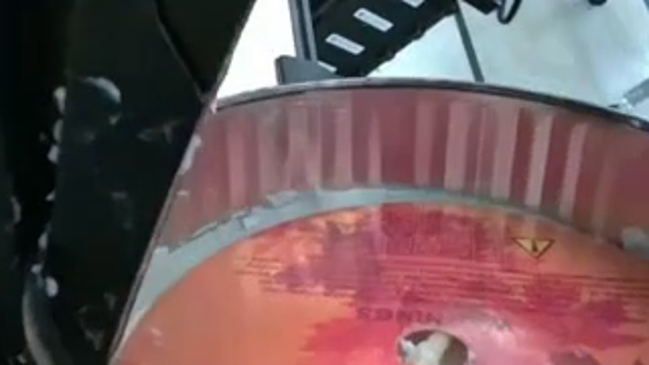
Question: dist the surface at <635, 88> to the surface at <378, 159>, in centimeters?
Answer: About 357.0 centimeters

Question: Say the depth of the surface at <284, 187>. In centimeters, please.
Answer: About 11.7 centimeters

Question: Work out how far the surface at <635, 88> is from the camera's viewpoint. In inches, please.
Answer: About 129.7 inches

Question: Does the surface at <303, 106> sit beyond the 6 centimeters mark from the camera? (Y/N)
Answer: Y

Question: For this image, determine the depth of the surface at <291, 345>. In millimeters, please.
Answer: About 90 millimeters

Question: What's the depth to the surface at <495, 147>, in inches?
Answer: About 4.6 inches

